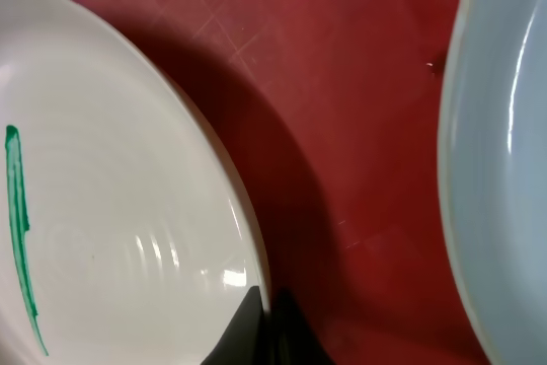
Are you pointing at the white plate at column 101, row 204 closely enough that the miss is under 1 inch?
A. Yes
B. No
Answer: B
